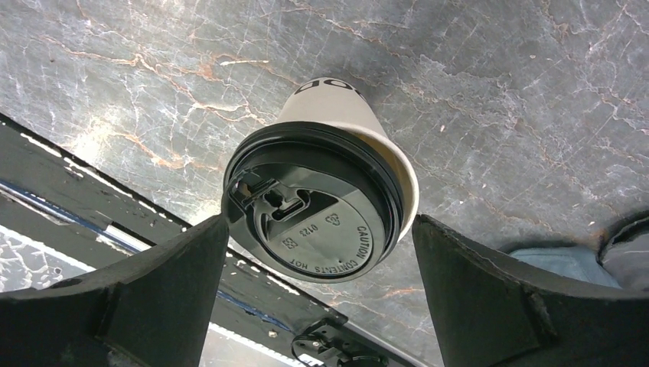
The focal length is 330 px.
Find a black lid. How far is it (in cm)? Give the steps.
Location: (311, 204)
Opposite edges: (226, 173), (399, 230)
Size in the image = sqrt((399 - 226)^2 + (230 - 173)^2) = 182 px
Physical size ≈ 8.3 cm
Distance from the camera = focal length * physical size / size in the image = 330 * 8.3 / 182 = 15.0 cm
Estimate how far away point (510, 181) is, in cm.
28.7
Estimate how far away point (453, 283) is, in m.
0.10
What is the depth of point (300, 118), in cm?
14.8
